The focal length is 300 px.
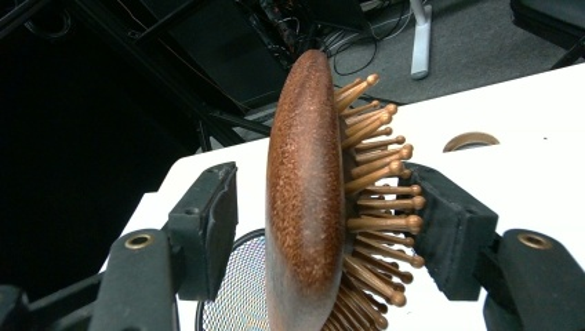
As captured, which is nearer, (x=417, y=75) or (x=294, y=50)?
(x=417, y=75)

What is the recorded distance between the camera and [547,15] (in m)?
0.591

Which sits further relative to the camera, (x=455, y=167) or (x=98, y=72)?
(x=98, y=72)

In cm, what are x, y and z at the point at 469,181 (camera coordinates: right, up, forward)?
(14.7, -1.4, 24.7)

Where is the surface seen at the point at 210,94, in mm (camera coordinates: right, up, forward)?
(-414, 358, 1522)

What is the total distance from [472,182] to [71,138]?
133.9cm

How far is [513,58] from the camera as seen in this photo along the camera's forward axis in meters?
1.082

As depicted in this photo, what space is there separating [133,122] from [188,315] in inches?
49.08

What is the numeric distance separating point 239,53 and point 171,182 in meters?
1.054

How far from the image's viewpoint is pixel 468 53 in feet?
3.980

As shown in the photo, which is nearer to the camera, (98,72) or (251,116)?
(98,72)

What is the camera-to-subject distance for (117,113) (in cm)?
130.0

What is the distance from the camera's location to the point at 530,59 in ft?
3.423

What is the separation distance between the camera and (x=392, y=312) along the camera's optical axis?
8.78 inches

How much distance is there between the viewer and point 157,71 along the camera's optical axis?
4.307ft

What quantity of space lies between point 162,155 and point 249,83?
57.8cm

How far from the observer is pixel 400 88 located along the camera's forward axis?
51.64 inches

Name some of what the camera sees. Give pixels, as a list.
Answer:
- wooden hairbrush (306, 200)
